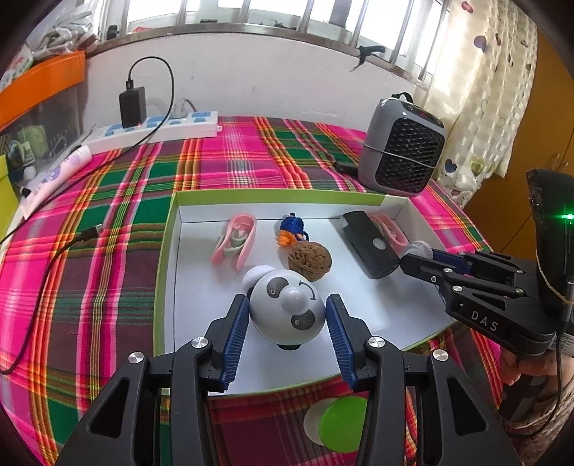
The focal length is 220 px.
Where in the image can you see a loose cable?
[87, 234]

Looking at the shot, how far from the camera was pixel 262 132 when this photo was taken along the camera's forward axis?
35.5 centimetres

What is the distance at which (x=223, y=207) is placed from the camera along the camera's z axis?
0.18 metres

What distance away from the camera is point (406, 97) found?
0.778 feet

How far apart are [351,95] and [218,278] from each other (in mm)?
574

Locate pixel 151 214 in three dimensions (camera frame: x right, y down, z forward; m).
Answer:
(-0.129, -0.028, 0.182)

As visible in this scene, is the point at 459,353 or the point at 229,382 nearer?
the point at 229,382

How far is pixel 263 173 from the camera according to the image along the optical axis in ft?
0.84

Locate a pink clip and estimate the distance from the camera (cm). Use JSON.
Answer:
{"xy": [235, 239], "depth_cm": 16.1}

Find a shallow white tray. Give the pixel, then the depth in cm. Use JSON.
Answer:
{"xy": [169, 250], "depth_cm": 13.4}

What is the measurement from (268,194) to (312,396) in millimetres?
155

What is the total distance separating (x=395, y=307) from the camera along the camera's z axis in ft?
0.54

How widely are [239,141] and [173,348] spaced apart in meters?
0.30

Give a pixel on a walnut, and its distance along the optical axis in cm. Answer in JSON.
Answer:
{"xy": [309, 259], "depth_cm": 15.2}

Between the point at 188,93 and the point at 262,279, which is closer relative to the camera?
the point at 262,279

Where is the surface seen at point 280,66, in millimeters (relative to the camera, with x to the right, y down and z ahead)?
(-16, -404, 386)

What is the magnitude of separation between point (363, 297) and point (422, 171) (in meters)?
0.21

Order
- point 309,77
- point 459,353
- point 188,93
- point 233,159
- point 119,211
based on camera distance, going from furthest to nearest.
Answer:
point 309,77
point 188,93
point 233,159
point 119,211
point 459,353

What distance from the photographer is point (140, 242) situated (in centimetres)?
15.9

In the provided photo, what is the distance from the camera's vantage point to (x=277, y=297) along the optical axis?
114mm

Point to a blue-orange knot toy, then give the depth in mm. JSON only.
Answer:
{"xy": [291, 229], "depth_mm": 179}

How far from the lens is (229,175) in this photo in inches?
9.51

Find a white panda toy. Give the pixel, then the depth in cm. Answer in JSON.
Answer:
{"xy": [287, 312], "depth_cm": 11.1}
